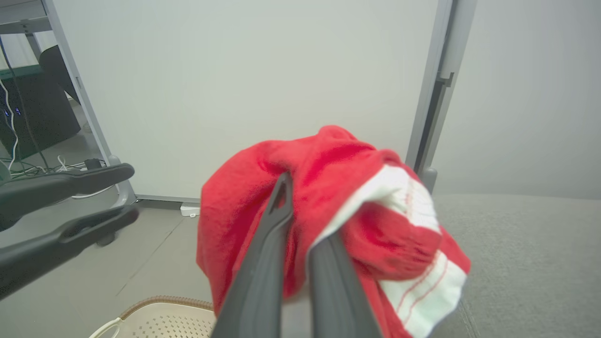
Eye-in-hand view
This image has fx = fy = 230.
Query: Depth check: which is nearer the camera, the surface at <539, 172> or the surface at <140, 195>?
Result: The surface at <539, 172>
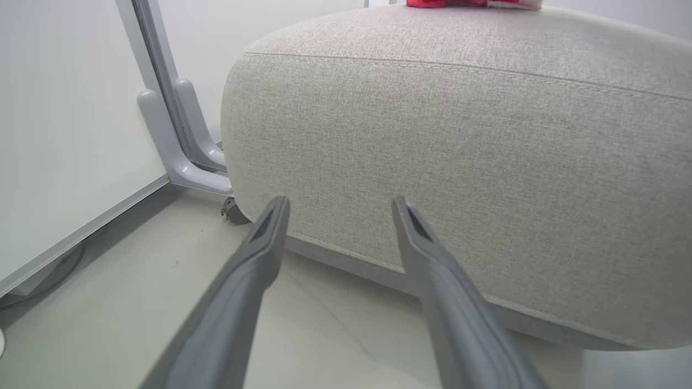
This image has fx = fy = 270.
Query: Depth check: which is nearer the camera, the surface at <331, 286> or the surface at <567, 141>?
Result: The surface at <567, 141>
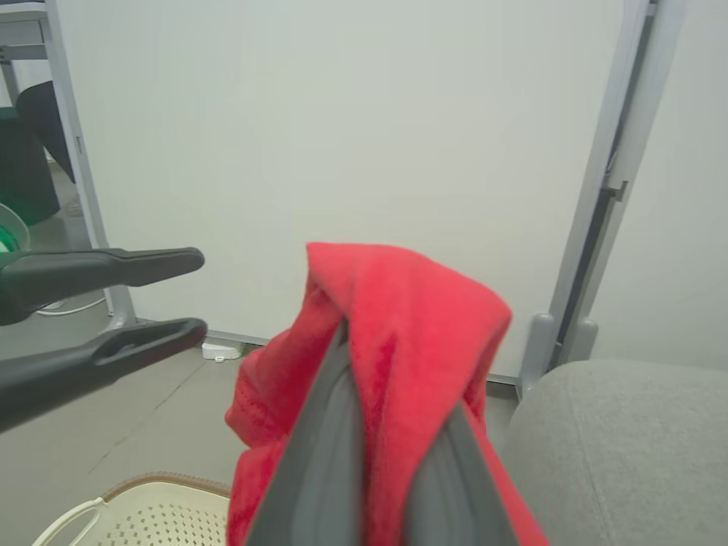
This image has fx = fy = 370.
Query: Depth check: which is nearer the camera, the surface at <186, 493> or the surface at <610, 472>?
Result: The surface at <610, 472>
